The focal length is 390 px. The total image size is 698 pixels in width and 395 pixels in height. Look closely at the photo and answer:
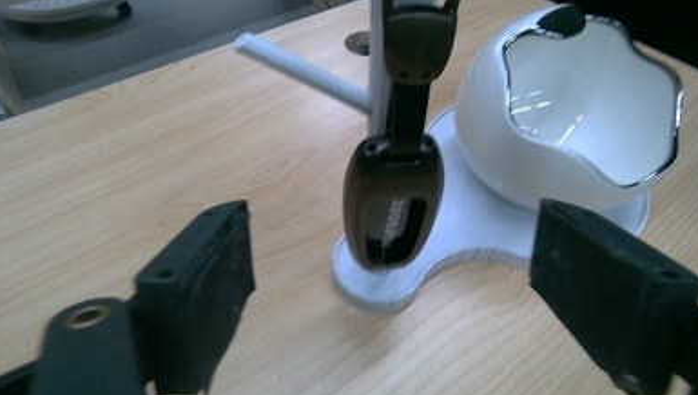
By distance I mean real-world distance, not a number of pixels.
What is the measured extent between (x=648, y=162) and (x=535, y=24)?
10.8cm

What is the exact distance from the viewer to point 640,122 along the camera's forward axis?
0.847 ft

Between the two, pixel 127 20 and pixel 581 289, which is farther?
pixel 127 20

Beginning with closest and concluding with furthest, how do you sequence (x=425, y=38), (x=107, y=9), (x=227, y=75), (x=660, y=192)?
(x=425, y=38) < (x=660, y=192) < (x=227, y=75) < (x=107, y=9)

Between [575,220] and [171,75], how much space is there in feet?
1.297

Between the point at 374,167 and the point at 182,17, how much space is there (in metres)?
1.699

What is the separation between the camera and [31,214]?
0.281 m

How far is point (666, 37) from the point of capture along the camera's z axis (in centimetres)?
54.8

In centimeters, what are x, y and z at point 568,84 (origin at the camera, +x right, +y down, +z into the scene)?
(16.0, -8.3, 28.5)

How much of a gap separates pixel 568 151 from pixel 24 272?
1.101 ft

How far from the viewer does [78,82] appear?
1291 mm

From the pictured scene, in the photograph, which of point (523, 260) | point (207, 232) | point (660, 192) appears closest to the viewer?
point (207, 232)

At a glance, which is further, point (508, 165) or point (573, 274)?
point (508, 165)

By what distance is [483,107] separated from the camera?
9.05 inches

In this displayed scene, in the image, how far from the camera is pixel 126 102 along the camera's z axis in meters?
0.359

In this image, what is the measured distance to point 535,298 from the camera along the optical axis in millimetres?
246

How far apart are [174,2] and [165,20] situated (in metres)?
0.143

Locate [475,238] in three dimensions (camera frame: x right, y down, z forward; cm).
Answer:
(8.3, 2.7, 25.6)

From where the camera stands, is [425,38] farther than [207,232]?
Yes

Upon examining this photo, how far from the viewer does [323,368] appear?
0.219 m

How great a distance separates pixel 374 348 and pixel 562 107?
22.3cm

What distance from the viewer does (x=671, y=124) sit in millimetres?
241

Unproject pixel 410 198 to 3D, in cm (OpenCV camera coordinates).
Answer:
(2.5, 0.0, 16.2)
